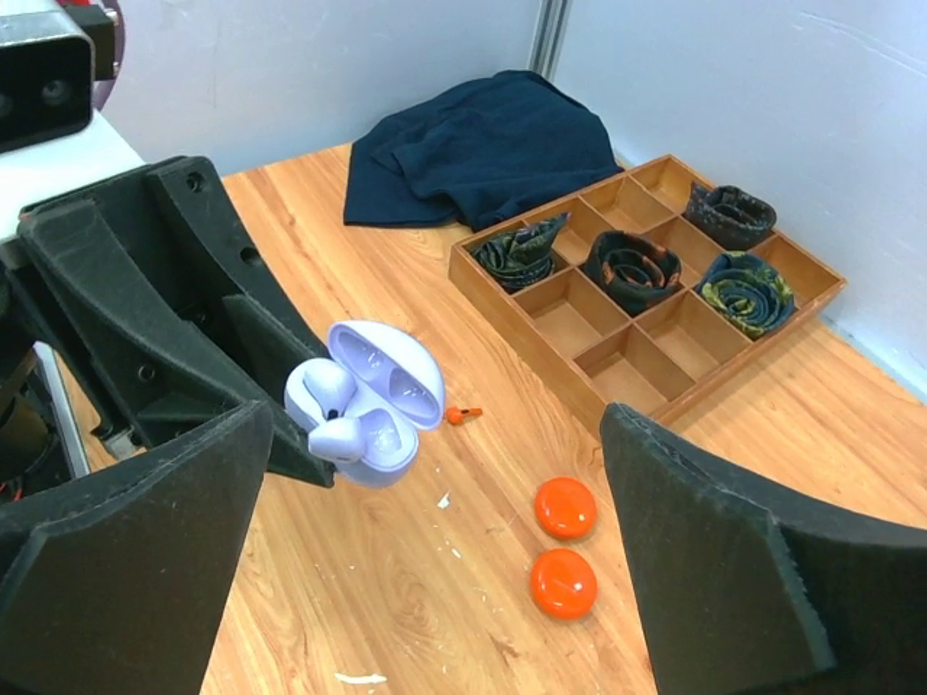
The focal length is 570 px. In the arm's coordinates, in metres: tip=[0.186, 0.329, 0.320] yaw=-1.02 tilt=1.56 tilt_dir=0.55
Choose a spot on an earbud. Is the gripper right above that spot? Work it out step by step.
Earbud: pixel (329, 382)
Spot straight below the gripper: (399, 655)
Offset right in the picture ≈ -0.032 m
Offset up in the picture ≈ 0.023 m
Picture right, in the arm's axes = (cos(yaw), sin(yaw)) = (cos(-1.02), sin(-1.02)) = (0.523, -0.852)
Picture up, in the arm's axes = (-sin(yaw), cos(yaw)) = (0.852, 0.523)
Move = offset right × picture right + offset up × picture up = -0.032 × (0.523, -0.852) + 0.023 × (0.852, 0.523) = (0.003, 0.039) m
Goal = tip + move = (0.186, 0.329) + (0.003, 0.039) = (0.189, 0.368) m
Distance to move = √(0.003² + 0.039²) = 0.039 m
Lined up (within 0.02 m)? 0.039 ≥ 0.02, so no
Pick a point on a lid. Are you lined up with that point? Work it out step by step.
Lid: pixel (384, 355)
Spot straight below the gripper: (399, 655)
Offset right in the picture ≈ -0.015 m
Offset up in the picture ≈ 0.031 m
Picture right, in the arm's axes = (cos(yaw), sin(yaw)) = (cos(-1.02), sin(-1.02)) = (0.523, -0.852)
Picture up, in the arm's axes = (-sin(yaw), cos(yaw)) = (0.852, 0.523)
Move = offset right × picture right + offset up × picture up = -0.015 × (0.523, -0.852) + 0.031 × (0.852, 0.523) = (0.019, 0.029) m
Goal = tip + move = (0.186, 0.329) + (0.019, 0.029) = (0.205, 0.358) m
Distance to move = √(0.019² + 0.029²) = 0.035 m
Lined up (within 0.02 m)? 0.035 ≥ 0.02, so no
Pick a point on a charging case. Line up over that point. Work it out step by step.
Charging case: pixel (397, 401)
Spot straight below the gripper: (399, 655)
Offset right in the picture ≈ -0.010 m
Offset up in the picture ≈ 0.022 m
Picture right, in the arm's axes = (cos(yaw), sin(yaw)) = (cos(-1.02), sin(-1.02)) = (0.523, -0.852)
Picture up, in the arm's axes = (-sin(yaw), cos(yaw)) = (0.852, 0.523)
Move = offset right × picture right + offset up × picture up = -0.010 × (0.523, -0.852) + 0.022 × (0.852, 0.523) = (0.014, 0.020) m
Goal = tip + move = (0.186, 0.329) + (0.014, 0.020) = (0.200, 0.349) m
Distance to move = √(0.014² + 0.020²) = 0.024 m
Lined up to begin with (within 0.02 m)? 0.024 ≥ 0.02, so no
